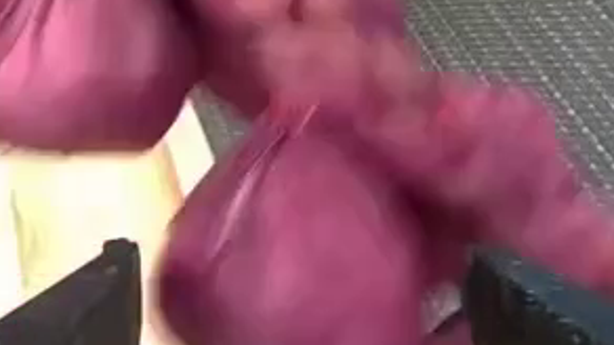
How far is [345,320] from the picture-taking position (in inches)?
4.79

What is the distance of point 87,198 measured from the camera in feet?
1.441

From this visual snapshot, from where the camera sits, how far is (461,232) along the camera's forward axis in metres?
0.138

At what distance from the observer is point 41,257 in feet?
1.448

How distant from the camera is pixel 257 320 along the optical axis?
0.119 metres

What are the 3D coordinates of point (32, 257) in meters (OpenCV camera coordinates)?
(-0.185, 0.057, 0.446)

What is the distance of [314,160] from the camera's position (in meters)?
0.126

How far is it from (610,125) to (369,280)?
0.214 meters

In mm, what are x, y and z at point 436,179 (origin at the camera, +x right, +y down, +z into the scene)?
(24, 1, 131)

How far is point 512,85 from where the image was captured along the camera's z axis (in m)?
0.325

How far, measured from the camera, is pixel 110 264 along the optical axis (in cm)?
9.5

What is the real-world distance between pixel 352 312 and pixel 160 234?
0.293 meters

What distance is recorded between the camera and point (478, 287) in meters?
0.104

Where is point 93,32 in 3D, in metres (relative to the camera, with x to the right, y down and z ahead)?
(-0.036, -0.024, 0.113)
